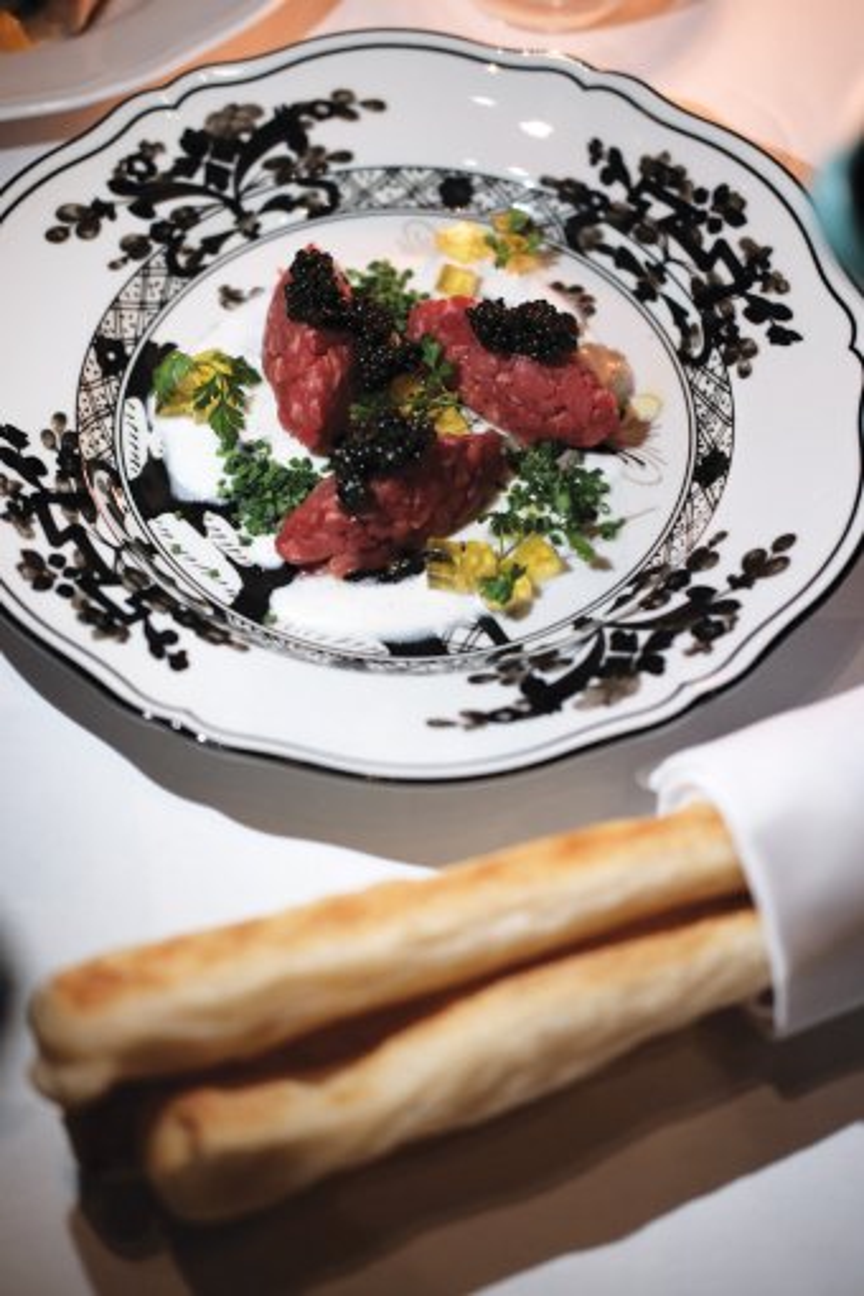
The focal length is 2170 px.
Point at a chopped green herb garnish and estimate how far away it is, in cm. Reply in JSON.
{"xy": [557, 501], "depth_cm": 64.9}
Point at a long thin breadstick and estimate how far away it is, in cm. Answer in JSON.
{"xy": [367, 949], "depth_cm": 49.5}
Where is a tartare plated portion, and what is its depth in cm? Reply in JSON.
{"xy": [410, 428], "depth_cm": 64.2}
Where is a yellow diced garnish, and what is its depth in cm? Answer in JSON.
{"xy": [194, 382], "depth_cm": 68.0}
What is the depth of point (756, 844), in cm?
51.7
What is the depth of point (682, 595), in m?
0.606
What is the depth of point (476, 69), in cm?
72.9
